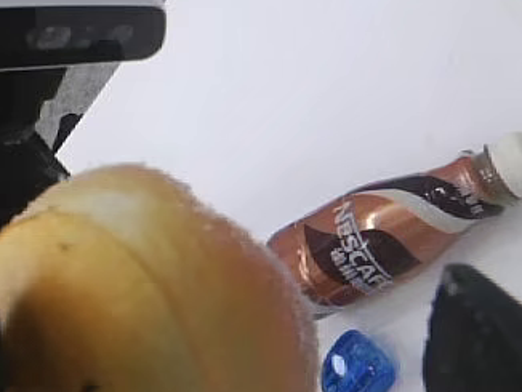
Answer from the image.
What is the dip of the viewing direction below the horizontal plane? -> 42°
